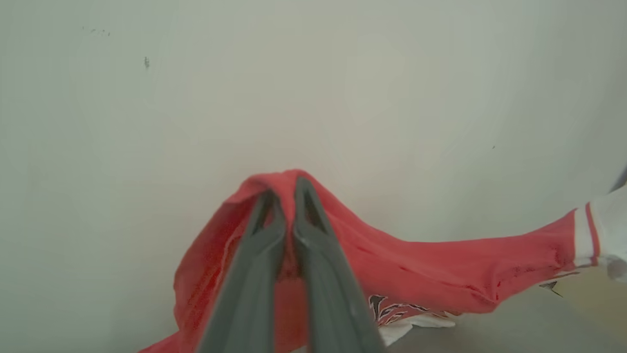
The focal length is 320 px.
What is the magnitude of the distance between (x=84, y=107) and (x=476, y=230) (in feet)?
2.271

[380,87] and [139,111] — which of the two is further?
[380,87]

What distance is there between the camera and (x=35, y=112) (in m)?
0.212

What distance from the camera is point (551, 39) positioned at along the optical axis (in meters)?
0.552

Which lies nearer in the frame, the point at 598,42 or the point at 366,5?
the point at 366,5

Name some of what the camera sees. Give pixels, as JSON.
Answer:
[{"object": "garment", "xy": [429, 268]}]

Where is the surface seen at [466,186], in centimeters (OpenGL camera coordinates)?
(26.3, -1.6, -58.7)

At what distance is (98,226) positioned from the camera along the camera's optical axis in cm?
27.4

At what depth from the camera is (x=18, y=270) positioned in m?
0.250

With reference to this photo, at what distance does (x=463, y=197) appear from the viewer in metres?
0.595

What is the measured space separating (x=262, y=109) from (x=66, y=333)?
0.306 meters

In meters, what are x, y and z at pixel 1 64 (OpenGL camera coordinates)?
(-0.223, 0.080, -0.190)

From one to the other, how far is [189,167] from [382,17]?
0.264m

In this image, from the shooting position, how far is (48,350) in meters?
0.297

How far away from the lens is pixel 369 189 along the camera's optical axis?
0.454 meters

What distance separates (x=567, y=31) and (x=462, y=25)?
11.38 inches

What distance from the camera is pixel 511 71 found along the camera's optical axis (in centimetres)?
52.4

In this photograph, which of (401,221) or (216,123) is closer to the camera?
(216,123)
